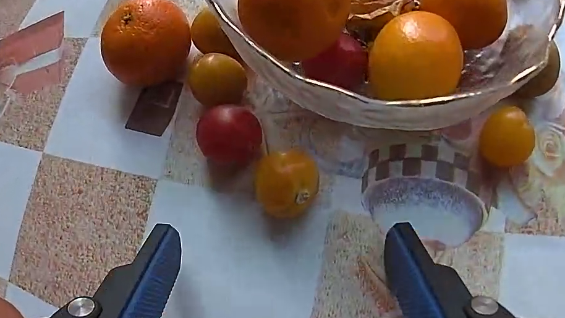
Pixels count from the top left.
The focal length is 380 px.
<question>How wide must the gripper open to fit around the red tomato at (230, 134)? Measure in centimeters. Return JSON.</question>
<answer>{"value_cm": 2.3}</answer>
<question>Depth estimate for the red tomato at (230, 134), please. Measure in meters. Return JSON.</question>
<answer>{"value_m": 0.127}</answer>
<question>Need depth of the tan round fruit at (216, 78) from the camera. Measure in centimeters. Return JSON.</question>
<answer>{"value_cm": 13.6}</answer>
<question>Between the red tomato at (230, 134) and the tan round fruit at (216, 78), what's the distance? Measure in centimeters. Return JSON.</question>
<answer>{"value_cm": 2.3}</answer>
